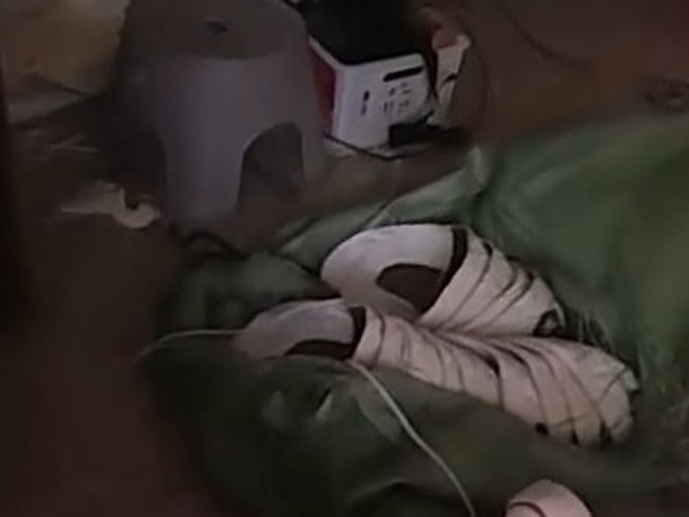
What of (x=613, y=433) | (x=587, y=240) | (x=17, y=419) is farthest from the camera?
(x=587, y=240)

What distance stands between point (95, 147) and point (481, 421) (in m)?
0.696

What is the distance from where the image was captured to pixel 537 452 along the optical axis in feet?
2.827

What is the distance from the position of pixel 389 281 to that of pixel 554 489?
0.439 metres

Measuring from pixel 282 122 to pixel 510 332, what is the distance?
384 mm

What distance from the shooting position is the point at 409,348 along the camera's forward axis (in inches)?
37.29

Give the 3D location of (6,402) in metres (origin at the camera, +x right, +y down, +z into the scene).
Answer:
(-0.375, 0.160, 1.055)

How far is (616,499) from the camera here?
0.861 meters

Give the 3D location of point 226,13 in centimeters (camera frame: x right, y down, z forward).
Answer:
(-14.1, -29.2, 114.2)

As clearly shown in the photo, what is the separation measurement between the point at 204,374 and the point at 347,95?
0.446m

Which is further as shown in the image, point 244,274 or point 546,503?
point 244,274

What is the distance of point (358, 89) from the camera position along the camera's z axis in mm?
1289

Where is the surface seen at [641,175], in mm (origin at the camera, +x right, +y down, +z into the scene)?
(365, -103, 1209)

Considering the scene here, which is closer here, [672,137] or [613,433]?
[613,433]

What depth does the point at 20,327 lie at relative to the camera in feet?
3.527

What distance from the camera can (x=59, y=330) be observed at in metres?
1.080

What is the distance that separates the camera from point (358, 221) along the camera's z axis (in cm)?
115.2

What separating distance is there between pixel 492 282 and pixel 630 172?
28.9 cm

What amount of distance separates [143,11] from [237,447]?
558 millimetres

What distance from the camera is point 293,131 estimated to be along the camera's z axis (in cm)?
119.8

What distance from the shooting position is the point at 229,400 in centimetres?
101.0

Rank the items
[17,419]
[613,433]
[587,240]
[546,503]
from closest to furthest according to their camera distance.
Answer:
[546,503] → [613,433] → [17,419] → [587,240]

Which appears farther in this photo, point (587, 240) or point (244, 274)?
point (587, 240)
